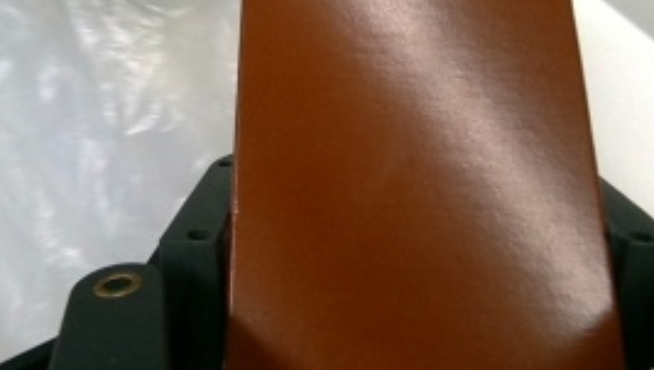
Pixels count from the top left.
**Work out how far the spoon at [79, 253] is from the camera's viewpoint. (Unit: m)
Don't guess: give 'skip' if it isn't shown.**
skip

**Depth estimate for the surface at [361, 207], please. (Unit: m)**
0.075

